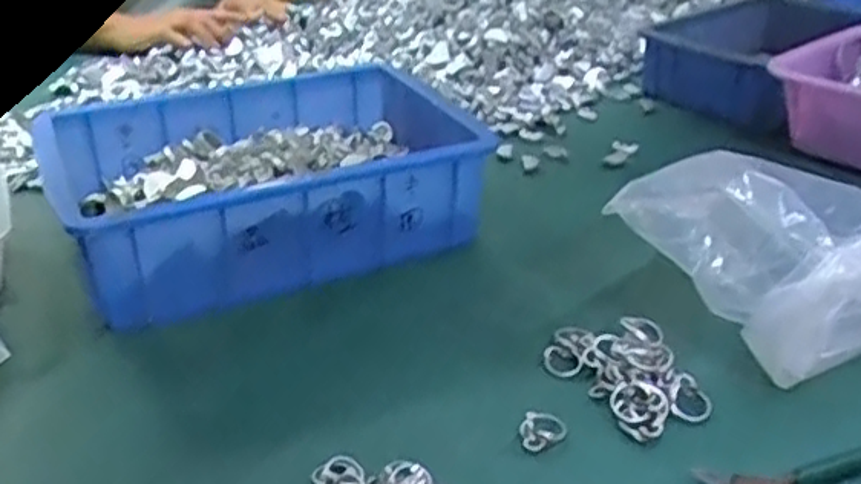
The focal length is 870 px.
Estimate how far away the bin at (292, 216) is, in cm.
65.3
